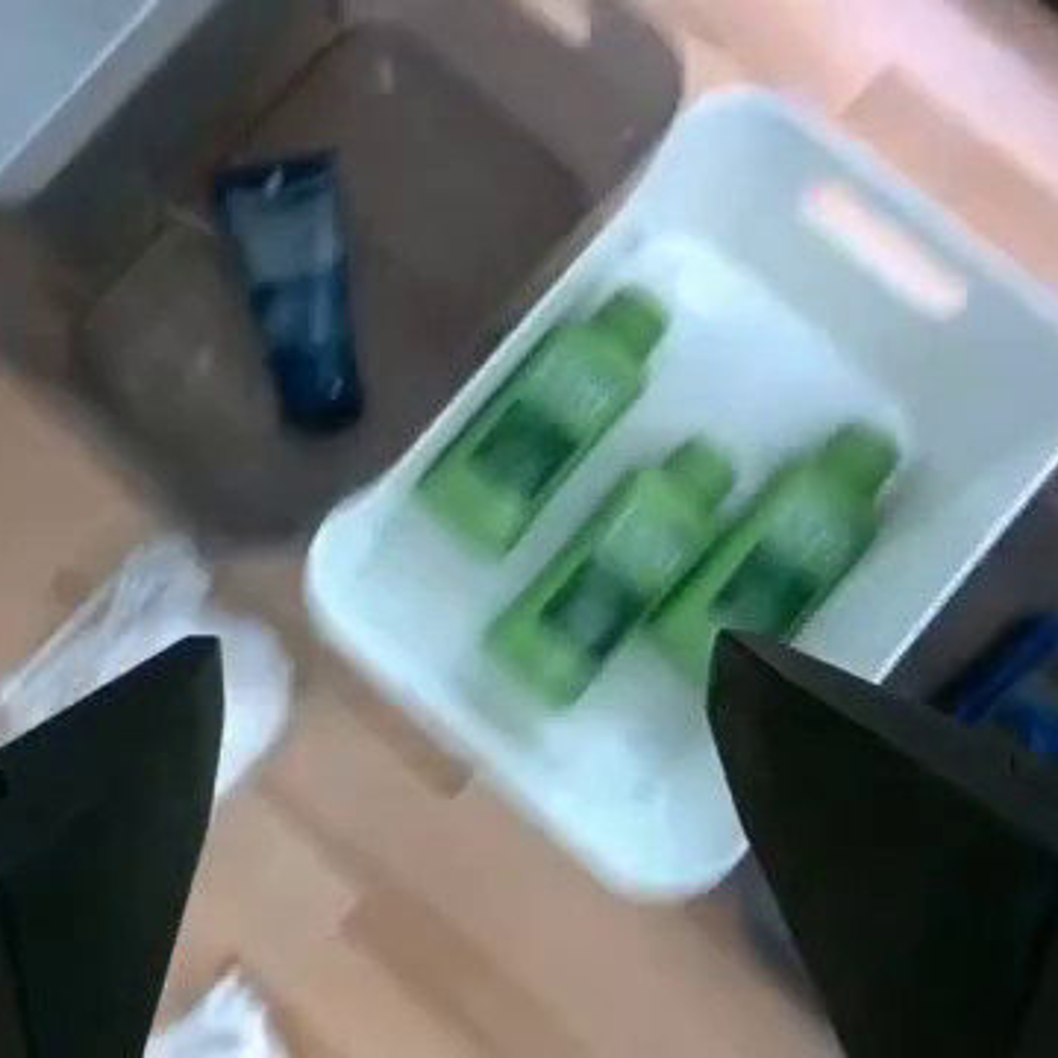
Wider than 0.015 metres? I mean the blue tube near <274, 201>.
A: Yes B: No
A

